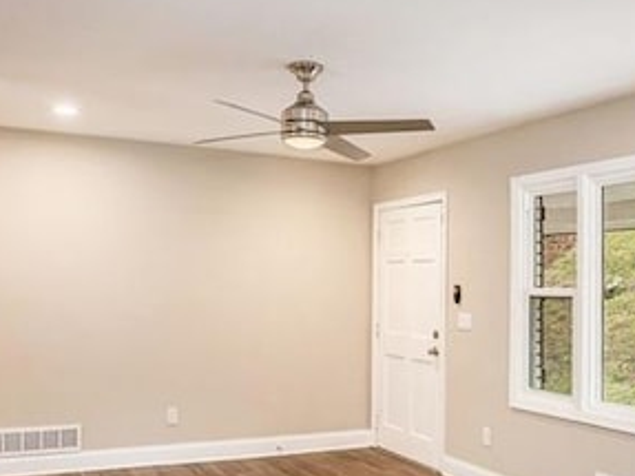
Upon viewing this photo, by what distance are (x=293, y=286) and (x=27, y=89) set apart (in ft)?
9.23

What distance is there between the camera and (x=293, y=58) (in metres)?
3.78

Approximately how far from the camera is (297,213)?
6.58 metres

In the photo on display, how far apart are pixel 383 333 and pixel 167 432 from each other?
2.07 metres

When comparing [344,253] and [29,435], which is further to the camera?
[344,253]

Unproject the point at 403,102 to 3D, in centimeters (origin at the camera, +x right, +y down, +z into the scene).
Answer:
(54, -82, 461)

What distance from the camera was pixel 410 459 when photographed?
6087mm

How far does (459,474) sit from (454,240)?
5.93 ft

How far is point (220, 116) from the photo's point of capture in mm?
5085

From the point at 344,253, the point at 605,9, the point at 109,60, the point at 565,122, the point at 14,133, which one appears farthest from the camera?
the point at 344,253

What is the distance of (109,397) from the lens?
5794 millimetres

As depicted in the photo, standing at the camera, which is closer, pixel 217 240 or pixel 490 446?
pixel 490 446

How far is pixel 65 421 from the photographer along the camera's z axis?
5.65 m

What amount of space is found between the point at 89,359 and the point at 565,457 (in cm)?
359

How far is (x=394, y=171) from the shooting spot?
21.6ft

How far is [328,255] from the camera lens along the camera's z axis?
21.9ft

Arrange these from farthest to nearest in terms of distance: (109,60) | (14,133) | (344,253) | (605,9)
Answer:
1. (344,253)
2. (14,133)
3. (109,60)
4. (605,9)

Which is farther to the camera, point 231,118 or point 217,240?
point 217,240

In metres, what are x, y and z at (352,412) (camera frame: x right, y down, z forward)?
(0.33, 1.61, 6.64)

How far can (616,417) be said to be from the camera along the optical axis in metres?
4.24

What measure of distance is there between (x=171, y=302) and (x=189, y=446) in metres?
1.19

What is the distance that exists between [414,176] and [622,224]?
2171 mm

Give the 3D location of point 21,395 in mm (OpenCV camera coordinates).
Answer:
(-2218, 1186, 5549)
